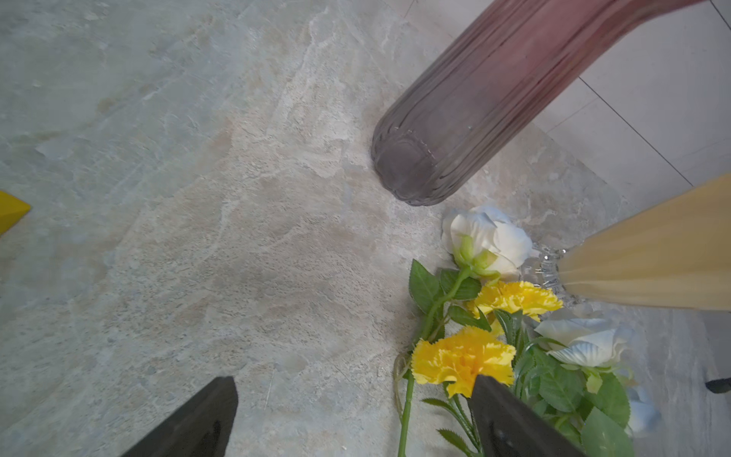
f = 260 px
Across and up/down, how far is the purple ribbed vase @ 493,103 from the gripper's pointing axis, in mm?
right: 98; up: 86
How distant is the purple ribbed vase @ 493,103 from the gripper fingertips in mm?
190
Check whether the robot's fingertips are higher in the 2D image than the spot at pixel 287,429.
yes
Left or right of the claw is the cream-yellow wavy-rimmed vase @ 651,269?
right
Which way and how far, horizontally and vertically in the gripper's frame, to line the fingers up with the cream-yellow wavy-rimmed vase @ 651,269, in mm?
right: 246; down: 28
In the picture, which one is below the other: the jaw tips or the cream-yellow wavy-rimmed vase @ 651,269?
the jaw tips
